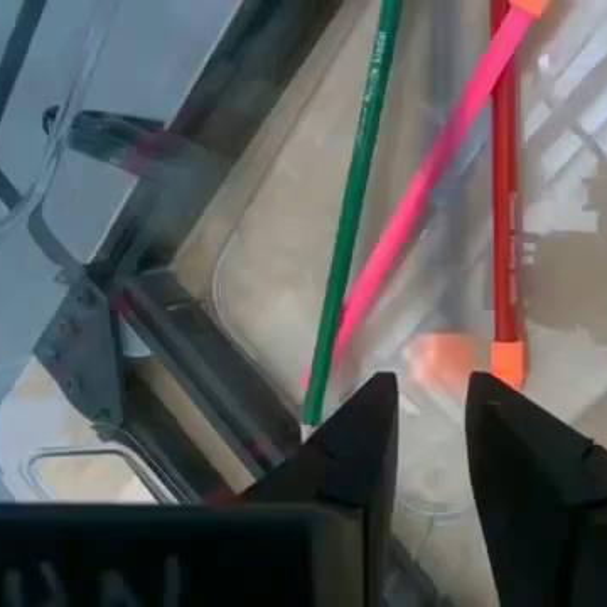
Query: My fingers need to get to the red stick located at (504, 186). Left or right, up or down, forward or back, by how much each? [mm] Count right and down and forward as positive.
Result: [+28, -33, +81]
Query: In the wrist-mounted camera's frame, is an up or a down shift needed to point at the green stick located at (354, 186)?
Result: up
Query: For this frame, decide whether the end effector is aligned with the pink crayon located at (430, 177) to within 20 mm.
Result: no
Query: The gripper needs to line up with the green stick located at (354, 186); what side-to-side move does that take? [mm] Count right as positive.
Result: -21
